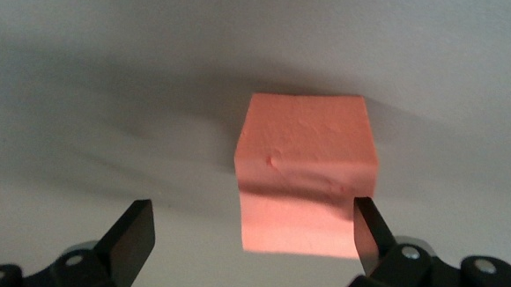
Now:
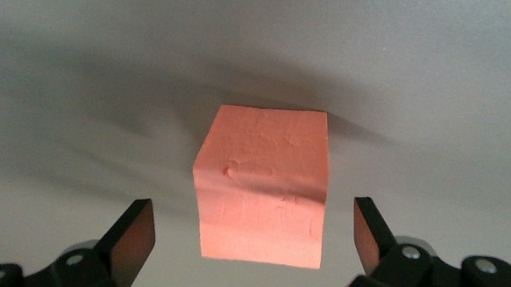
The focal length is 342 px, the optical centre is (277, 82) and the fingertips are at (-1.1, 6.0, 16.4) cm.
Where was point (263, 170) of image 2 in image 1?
[308, 158]
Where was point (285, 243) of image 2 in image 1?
[331, 232]
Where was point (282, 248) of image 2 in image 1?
[328, 238]
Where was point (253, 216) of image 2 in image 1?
[297, 205]
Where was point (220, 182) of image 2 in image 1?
[264, 173]
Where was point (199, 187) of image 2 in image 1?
[241, 178]
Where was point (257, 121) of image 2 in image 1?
[293, 108]
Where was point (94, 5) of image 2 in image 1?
[116, 5]
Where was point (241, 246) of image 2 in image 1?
[285, 238]
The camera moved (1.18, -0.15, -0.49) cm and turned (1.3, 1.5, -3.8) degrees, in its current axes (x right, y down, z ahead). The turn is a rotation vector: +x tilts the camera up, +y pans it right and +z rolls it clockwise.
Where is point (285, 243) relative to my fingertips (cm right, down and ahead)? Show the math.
Match in image 1: (331, 232)
Lens distortion: small
Corrected for the turn = (331, 232) rotated by (-1.3, -1.5, 3.8) degrees = (312, 244)
Disparity in x = 312 - 285 = 27 px
Pixels from centre = 312 - 277 = 35 px
Depth = (focal length * move right - pixels from centre * move ahead) / disparity = (342 * 1.18 - 35 * (-0.49)) / 27 = (403.56 - (-17.15)) / 27 = 420.71 / 27 = 15.6 cm
Right of the camera = (x - centre x) * depth / focal length = (285 - 277) * 15.6 / 342 = 0.4 cm
Down from the camera = (y - centre y) * depth / focal length = (243 - 82) * 15.6 / 342 = 7.3 cm
From the fingertips = (right, down, depth) - fingertips = (0.4, 7.3, 15.6) - (-1.1, 6.0, 16.4) = (1.5, 1.3, -0.8) cm
Between the fingers? maybe
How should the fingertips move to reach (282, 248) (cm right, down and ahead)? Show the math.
Match in image 1: (328, 238)
Lens distortion: small
Corrected for the turn = (328, 238) rotated by (-1.3, -1.5, 3.8) degrees = (309, 250)
Disparity in x = 309 - 282 = 27 px
Pixels from centre = 309 - 277 = 32 px
Depth = (focal length * move right - pixels from centre * move ahead) / disparity = (342 * 1.18 - 32 * (-0.49)) / 27 = (403.56 - (-15.68)) / 27 = 419.24 / 27 = 15.5 cm
Right of the camera = (x - centre x) * depth / focal length = (282 - 277) * 15.5 / 342 = 0.2 cm
Down from the camera = (y - centre y) * depth / focal length = (248 - 82) * 15.5 / 342 = 7.5 cm
From the fingertips = (right, down, depth) - fingertips = (0.2, 7.5, 15.5) - (-1.1, 6.0, 16.4) = (1.3, 1.5, -0.9) cm
Between the fingers? maybe
